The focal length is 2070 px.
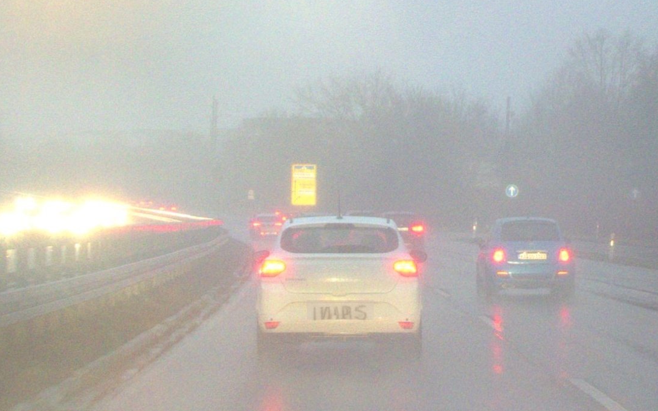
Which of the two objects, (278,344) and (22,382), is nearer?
(22,382)

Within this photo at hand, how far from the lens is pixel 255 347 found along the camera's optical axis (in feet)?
66.8

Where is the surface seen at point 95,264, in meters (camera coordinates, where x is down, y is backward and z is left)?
(0.72, -25.67, 2.88)

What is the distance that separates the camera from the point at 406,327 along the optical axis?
2028 cm

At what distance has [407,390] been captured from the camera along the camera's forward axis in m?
20.2

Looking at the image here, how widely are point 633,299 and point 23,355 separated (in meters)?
17.9

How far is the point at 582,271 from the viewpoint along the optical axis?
36.2m

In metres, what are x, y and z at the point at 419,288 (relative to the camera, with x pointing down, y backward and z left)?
(0.80, -20.27, -0.88)

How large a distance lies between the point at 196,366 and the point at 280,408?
0.92 m

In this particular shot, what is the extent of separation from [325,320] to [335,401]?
787 millimetres

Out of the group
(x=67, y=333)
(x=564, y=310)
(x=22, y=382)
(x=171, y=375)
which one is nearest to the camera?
(x=22, y=382)

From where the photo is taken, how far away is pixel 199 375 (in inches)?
791

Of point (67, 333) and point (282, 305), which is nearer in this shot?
point (282, 305)

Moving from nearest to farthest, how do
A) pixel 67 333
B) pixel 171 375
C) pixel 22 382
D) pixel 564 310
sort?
pixel 22 382, pixel 171 375, pixel 67 333, pixel 564 310

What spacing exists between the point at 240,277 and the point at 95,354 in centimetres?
235

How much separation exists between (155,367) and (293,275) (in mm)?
1608

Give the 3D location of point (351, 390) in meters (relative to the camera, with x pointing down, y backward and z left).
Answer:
(1.79, -20.17, -0.22)

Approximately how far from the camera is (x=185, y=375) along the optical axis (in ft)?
66.2

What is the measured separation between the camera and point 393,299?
20.3m

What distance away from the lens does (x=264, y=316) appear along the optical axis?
20.3 m

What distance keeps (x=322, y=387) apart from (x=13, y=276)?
318 cm

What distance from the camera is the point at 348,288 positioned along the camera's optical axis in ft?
66.3
